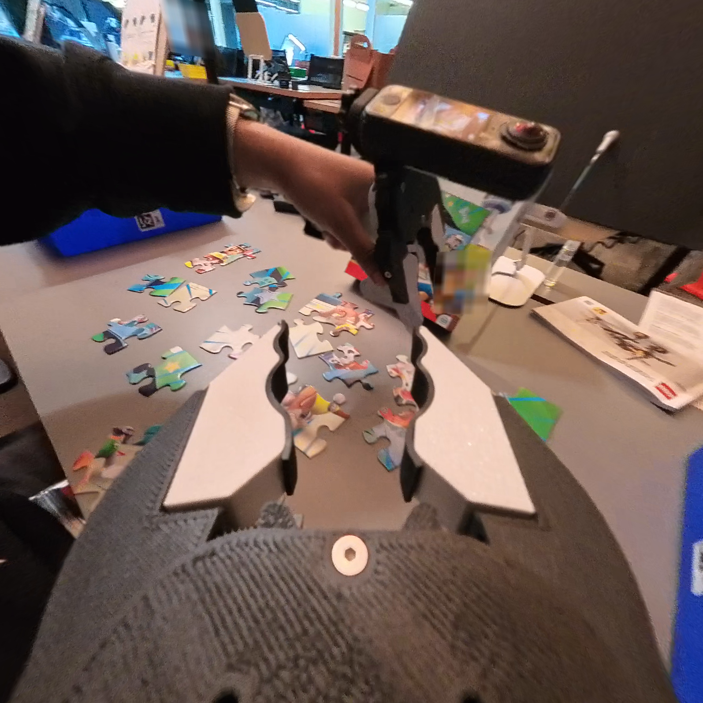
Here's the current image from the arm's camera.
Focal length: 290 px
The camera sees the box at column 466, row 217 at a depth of 0.360 meters.
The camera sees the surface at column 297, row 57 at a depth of 4.617 meters.
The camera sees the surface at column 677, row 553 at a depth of 0.227 meters.
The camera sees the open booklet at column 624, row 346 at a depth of 0.398 meters.
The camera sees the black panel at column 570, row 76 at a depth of 0.332 meters.
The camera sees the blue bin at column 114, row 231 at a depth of 0.478 meters.
